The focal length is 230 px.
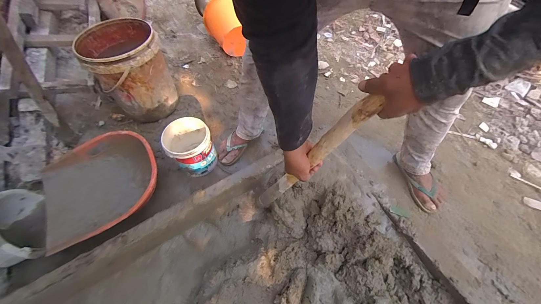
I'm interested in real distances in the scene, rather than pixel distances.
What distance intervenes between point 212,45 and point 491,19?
1351 mm

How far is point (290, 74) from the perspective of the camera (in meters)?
0.375

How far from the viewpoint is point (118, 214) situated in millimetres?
898

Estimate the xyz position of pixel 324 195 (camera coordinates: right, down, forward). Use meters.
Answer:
(0.187, 0.150, 0.814)

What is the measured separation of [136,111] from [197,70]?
0.446m

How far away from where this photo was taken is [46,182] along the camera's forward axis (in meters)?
0.927

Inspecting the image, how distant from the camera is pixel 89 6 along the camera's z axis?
1423mm

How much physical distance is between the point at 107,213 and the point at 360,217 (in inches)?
36.33

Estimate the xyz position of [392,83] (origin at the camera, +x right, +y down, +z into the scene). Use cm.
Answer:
(16.6, -9.3, 31.6)

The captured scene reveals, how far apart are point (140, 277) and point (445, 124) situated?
3.634ft

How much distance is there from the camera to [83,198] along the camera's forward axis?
90.1 centimetres

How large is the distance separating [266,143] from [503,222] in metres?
0.958

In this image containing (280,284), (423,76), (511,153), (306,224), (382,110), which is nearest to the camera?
(423,76)

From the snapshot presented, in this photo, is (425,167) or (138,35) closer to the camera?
(425,167)

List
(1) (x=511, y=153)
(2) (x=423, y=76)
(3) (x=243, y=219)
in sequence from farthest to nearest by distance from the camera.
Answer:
(1) (x=511, y=153) > (3) (x=243, y=219) > (2) (x=423, y=76)

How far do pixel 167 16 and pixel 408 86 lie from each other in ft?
6.029

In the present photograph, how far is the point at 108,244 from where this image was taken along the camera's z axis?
736mm

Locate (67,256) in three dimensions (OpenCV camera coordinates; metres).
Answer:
(-0.803, 0.415, 0.925)

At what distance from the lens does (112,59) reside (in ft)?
2.842

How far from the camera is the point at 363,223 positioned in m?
0.753

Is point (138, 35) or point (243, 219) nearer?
point (243, 219)

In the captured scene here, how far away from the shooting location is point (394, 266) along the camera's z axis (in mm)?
753

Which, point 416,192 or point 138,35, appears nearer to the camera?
point 416,192
